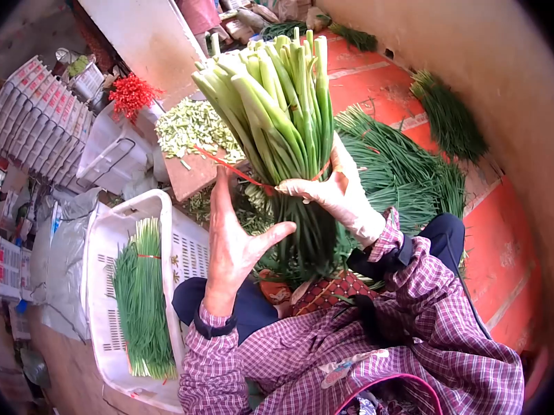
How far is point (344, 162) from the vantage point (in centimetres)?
24.8

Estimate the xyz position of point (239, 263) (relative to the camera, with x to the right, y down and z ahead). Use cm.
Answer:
(-4.4, 6.6, 24.0)

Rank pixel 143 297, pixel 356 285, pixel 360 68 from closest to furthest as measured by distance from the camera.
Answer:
pixel 356 285
pixel 143 297
pixel 360 68

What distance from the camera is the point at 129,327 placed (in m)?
0.55

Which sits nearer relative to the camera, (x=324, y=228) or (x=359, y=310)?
(x=324, y=228)

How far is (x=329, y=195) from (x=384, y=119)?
94.6cm

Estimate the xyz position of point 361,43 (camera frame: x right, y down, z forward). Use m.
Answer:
(0.673, -1.277, 1.193)

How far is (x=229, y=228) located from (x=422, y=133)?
1.12 m

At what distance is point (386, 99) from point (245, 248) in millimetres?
1191

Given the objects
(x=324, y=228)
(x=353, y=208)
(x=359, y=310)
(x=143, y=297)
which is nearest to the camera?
(x=353, y=208)

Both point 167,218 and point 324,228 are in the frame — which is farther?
point 167,218

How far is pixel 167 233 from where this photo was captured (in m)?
0.53

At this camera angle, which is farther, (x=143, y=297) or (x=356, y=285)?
(x=143, y=297)

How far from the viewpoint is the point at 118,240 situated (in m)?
0.74

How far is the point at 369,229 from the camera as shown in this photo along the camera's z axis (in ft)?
0.82

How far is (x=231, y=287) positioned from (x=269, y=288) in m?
0.52

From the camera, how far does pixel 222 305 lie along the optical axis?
0.777 feet

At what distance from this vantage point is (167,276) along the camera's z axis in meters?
0.47

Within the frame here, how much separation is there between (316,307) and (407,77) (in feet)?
4.91

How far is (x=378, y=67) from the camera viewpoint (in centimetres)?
109.8

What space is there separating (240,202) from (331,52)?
4.510ft

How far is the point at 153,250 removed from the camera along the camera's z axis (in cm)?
65.9

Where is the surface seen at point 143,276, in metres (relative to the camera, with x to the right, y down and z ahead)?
(-0.470, 0.244, 0.613)
